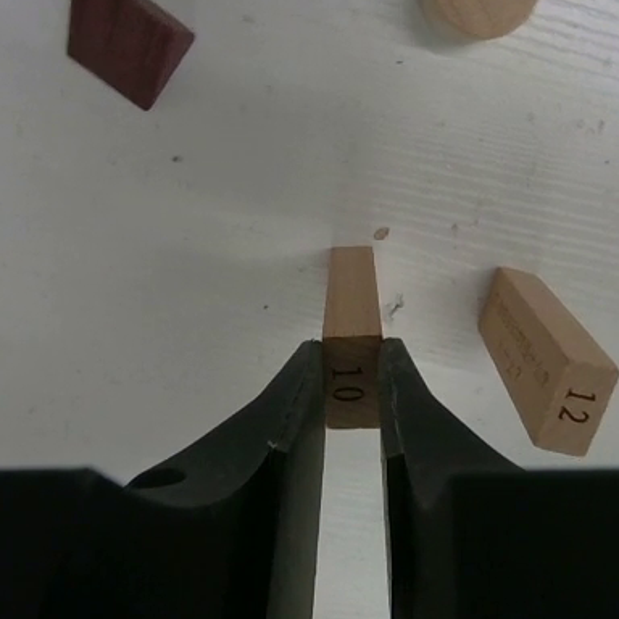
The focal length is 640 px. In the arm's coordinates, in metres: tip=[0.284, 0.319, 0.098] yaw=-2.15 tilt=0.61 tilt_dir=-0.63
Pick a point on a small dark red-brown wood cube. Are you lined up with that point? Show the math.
Small dark red-brown wood cube: at (124, 39)
Where the gripper would land if it went straight down: (354, 352)
Gap right in the image ≈ -0.062 m
Gap up in the image ≈ 0.075 m
Image right, in the arm's axes = (cos(yaw), sin(yaw)) = (cos(-2.15), sin(-2.15)) = (-0.547, -0.837)
Image up, in the arm's axes = (-sin(yaw), cos(yaw)) = (0.837, -0.547)
Move = gap right × image right + gap up × image up = -0.062 × (-0.547, -0.837) + 0.075 × (0.837, -0.547) = (0.097, 0.011) m
Target = tip + move = (0.284, 0.319) + (0.097, 0.011) = (0.381, 0.330) m
Length of the move = √(0.097² + 0.011²) = 0.098 m
Lined up (within 0.02 m)? 0.098 ≥ 0.02, so no
